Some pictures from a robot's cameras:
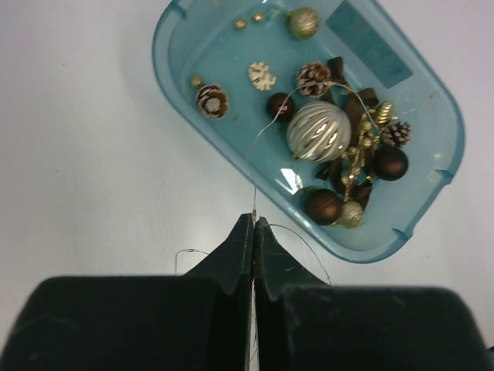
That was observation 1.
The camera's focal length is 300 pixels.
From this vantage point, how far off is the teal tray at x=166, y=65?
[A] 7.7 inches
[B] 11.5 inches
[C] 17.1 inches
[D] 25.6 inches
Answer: B
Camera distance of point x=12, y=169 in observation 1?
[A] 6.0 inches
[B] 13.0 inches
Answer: B
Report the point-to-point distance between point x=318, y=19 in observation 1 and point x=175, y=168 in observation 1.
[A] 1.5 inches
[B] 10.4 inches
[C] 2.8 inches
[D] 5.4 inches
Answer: B
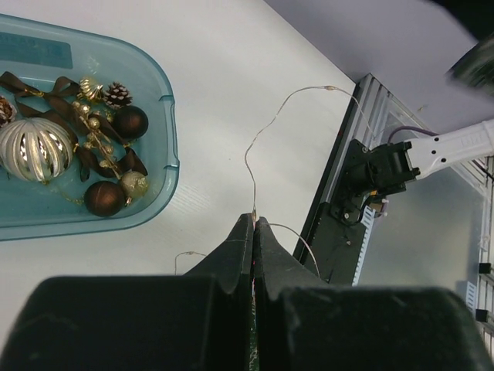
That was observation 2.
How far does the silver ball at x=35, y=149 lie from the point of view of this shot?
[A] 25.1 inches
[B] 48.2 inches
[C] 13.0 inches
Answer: C
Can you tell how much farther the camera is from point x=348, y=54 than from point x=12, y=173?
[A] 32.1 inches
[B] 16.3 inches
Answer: B
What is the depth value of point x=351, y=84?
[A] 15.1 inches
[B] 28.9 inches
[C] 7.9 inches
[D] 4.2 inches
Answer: B
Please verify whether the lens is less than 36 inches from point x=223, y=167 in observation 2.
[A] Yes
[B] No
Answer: A
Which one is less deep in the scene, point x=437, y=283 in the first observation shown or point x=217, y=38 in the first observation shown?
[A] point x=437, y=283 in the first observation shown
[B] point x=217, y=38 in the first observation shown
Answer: B
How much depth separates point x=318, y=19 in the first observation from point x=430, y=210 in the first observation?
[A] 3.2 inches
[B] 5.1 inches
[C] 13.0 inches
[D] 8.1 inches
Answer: A
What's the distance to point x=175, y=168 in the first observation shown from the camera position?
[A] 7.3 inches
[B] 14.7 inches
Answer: B
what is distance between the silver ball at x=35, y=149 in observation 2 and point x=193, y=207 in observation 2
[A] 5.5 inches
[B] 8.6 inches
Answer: B
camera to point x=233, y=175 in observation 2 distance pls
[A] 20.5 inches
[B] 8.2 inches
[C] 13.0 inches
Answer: A
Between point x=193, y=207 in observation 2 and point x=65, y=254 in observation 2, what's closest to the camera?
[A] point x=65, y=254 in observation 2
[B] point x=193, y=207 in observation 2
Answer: A
